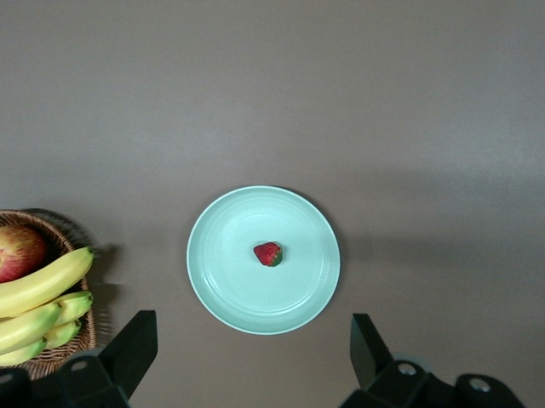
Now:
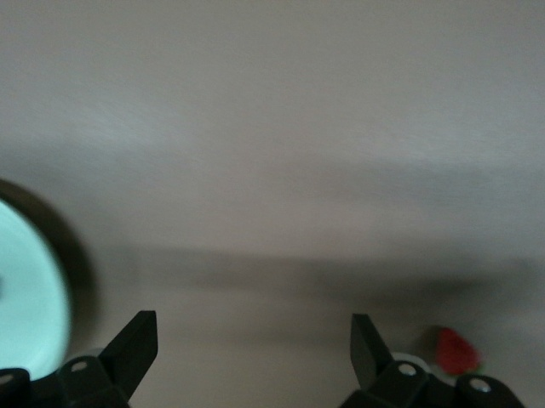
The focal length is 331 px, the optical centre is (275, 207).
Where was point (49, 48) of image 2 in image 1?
[330, 112]
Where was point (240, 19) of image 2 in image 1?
[445, 92]
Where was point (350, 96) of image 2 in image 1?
[512, 136]
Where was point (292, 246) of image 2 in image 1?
[470, 228]
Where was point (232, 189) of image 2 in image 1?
[434, 193]
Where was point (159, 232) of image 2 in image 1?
[386, 220]
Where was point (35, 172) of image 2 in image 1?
[314, 184]
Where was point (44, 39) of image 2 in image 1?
[327, 107]
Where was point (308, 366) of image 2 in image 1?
[476, 306]
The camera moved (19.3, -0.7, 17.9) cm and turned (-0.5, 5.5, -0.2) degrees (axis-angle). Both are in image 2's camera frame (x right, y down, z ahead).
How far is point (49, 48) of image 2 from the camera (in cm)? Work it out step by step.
In image 1: (330, 112)
Lens distortion: small
Corrected for the turn = (330, 112) rotated by (0.5, -5.5, 0.2) degrees = (298, 110)
Parallax in x = 298 - 49 = 249 px
Pixels from centre = 298 - 275 = 23 px
Depth = (focal length * move right - pixels from centre * move ahead) / parallax = (331 * 19.3 - 23 * 17.9) / 249 = (6388.3 - 411.7) / 249 = 5976.6 / 249 = 24.0 cm
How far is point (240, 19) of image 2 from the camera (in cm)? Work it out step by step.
In image 1: (445, 92)
Lens distortion: small
Corrected for the turn = (445, 92) rotated by (0.5, -5.5, 0.2) degrees = (407, 94)
Parallax in x = 407 - 240 = 167 px
Pixels from centre = 407 - 275 = 132 px
Depth = (focal length * move right - pixels from centre * move ahead) / parallax = (331 * 19.3 - 132 * 17.9) / 167 = (6388.3 - 2362.8) / 167 = 4025.5 / 167 = 24.1 cm
